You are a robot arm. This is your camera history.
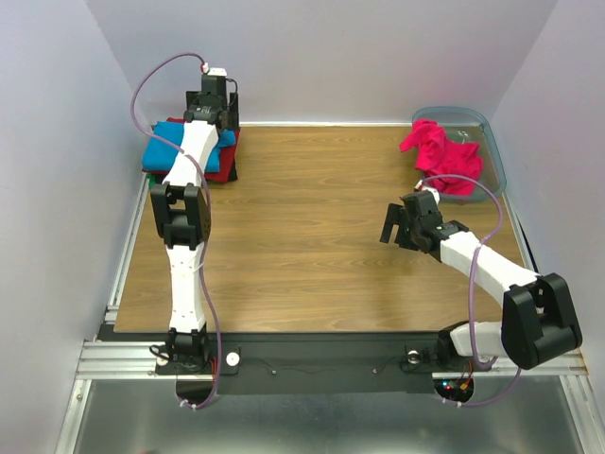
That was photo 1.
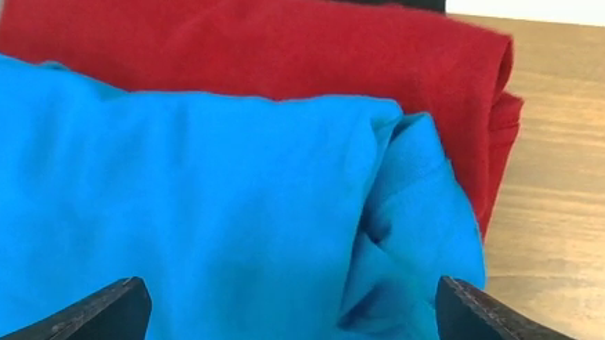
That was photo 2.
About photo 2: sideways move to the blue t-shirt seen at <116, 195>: 7.0cm to the left
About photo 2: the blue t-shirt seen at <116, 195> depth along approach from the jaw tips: 6.1cm
